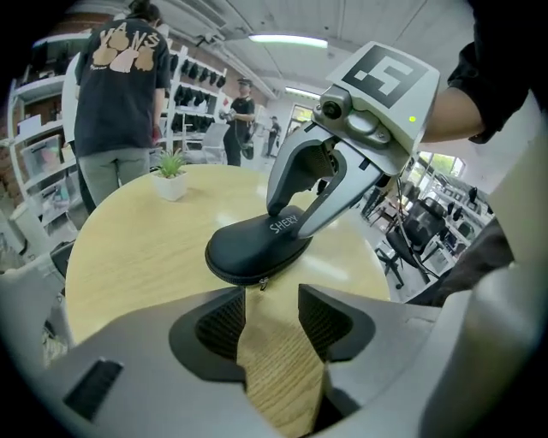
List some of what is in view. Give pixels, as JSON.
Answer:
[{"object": "desk", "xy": [129, 247]}]

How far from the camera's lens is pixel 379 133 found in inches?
2.73

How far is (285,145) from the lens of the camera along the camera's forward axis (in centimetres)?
11.5

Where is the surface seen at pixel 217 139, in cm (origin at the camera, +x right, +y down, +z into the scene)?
(-82.8, -125.5, 167.5)

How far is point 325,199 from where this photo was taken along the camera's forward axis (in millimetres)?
95

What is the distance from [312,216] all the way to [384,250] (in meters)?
2.500

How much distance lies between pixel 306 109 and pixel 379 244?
5.340 m

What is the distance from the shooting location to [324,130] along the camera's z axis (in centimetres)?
9.6

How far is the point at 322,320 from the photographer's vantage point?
66mm

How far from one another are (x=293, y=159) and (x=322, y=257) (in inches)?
6.43

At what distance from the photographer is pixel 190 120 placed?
1.606m

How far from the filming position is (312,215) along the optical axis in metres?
0.101

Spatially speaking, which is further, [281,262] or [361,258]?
[361,258]

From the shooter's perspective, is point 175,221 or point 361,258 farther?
point 361,258

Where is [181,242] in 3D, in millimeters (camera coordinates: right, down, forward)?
(-122, 27, 150)

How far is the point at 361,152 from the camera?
0.079m

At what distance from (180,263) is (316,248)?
0.671ft

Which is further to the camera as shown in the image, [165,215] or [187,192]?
[187,192]
